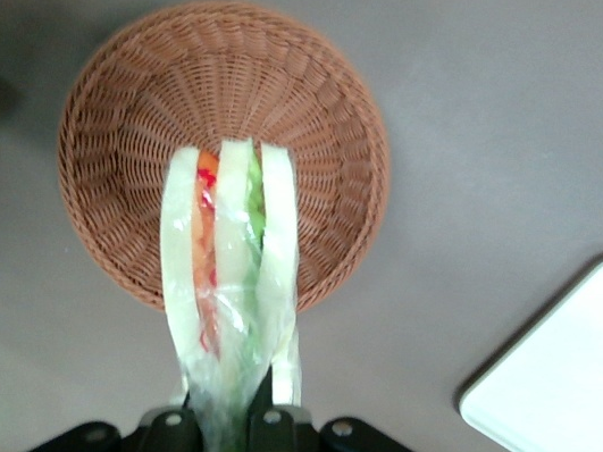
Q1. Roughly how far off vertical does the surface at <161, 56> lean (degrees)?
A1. 30 degrees

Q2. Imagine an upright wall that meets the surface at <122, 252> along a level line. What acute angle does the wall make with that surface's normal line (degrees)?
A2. 57 degrees

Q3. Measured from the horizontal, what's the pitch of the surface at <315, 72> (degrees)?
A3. 62 degrees

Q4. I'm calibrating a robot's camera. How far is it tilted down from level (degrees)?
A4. 70 degrees

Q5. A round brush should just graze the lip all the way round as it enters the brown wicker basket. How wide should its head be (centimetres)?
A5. 26.6 centimetres

